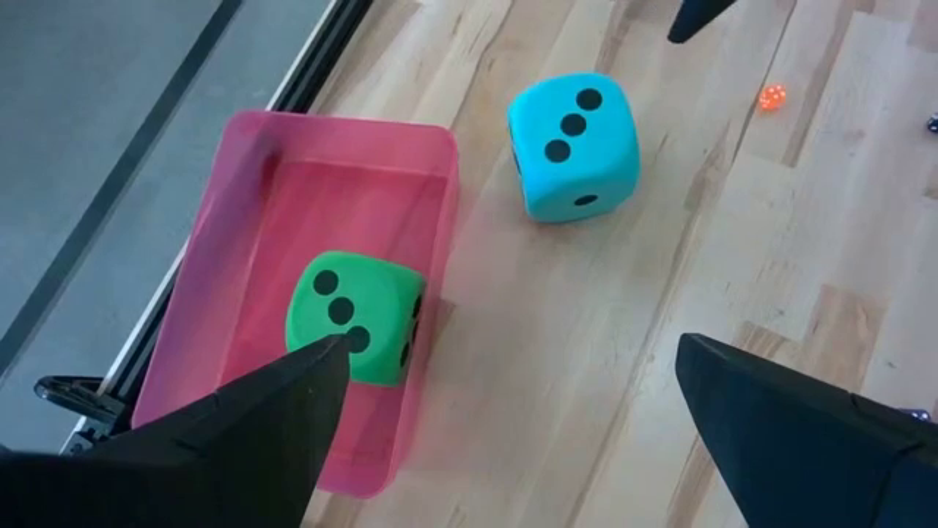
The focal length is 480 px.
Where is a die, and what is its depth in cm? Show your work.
Pixel: (572, 123)
Endpoints: (560, 76), (590, 215)
Apparent size = √((590 - 560)² + (215 - 76)²) = 142 px
True size ≈ 9.9 cm
Depth = focal length · true size / apparent size = 480 · 9.9 / 142 = 33.5 cm
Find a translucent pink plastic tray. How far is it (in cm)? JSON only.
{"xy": [327, 184], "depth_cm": 41.7}
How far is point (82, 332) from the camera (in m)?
1.403
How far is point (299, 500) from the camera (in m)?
0.084
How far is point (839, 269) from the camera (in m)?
0.345
